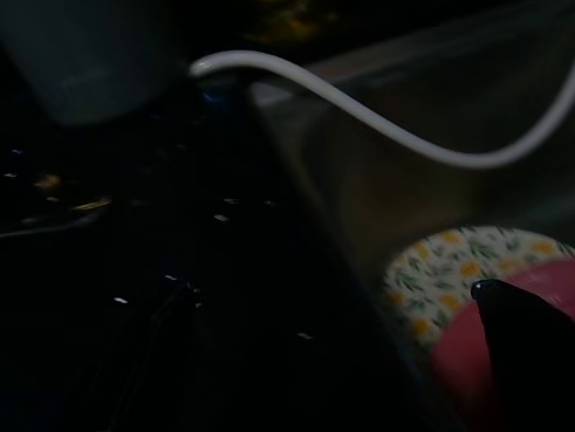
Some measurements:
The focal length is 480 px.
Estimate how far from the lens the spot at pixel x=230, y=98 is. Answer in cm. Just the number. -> 31.5
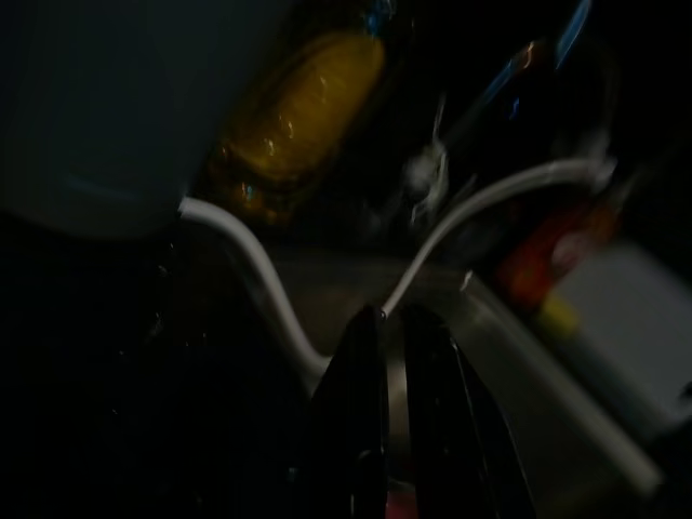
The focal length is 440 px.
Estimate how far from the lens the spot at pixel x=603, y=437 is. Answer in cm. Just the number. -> 59.2
